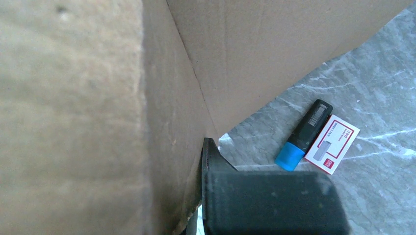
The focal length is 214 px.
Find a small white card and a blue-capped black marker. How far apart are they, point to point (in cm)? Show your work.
Small white card: pixel (332, 144), depth ≈ 26.5 cm
Blue-capped black marker: pixel (304, 135), depth ≈ 27.5 cm
Gap in the image plane ≈ 3.4 cm
Depth gap = 27.5 − 26.5 = 1.0 cm
Straight-line distance = √(gap in the image plane² + depth gap²) = √(3.4² + 1.0²) = 3.5 cm
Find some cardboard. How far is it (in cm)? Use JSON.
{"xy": [98, 98], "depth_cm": 4.0}
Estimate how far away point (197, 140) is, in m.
0.10
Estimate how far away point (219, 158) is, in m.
0.10
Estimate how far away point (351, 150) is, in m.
0.27
